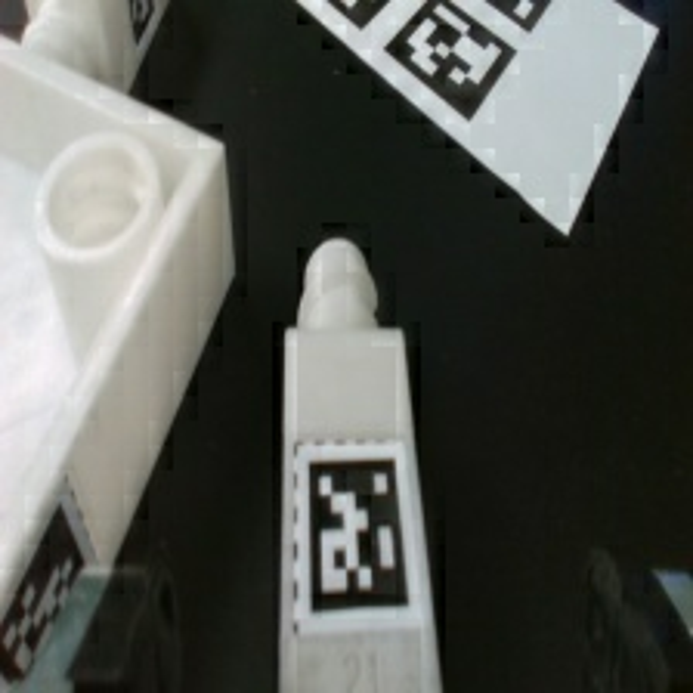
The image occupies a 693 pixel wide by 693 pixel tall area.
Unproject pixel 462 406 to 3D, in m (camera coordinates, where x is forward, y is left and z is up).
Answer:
(0.155, -0.035, -0.012)

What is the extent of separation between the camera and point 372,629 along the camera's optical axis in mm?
95

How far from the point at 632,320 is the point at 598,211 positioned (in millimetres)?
34

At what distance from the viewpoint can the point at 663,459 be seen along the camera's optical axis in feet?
0.506

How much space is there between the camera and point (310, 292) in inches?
5.48

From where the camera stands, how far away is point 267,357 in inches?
6.15

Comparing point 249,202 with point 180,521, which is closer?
point 180,521

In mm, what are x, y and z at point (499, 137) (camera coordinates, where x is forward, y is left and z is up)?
(213, -65, 50)

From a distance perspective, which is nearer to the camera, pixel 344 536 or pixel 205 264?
pixel 344 536

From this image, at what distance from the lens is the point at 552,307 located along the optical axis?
6.92 inches

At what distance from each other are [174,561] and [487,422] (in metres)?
0.094

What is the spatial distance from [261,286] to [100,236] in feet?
0.163

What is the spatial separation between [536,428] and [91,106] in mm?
148

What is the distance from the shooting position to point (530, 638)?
0.128 metres

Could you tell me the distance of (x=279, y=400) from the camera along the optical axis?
15.0cm

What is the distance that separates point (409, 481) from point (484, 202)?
0.353ft

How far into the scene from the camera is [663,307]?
0.181m

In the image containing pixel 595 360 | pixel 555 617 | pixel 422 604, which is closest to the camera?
pixel 422 604

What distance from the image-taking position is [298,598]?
9.6cm

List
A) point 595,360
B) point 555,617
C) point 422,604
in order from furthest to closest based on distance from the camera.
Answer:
1. point 595,360
2. point 555,617
3. point 422,604

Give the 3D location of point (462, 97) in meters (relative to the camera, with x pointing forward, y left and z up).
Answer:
(0.222, -0.050, 0.062)

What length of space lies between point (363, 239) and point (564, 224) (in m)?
0.081

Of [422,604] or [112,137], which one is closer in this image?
[422,604]
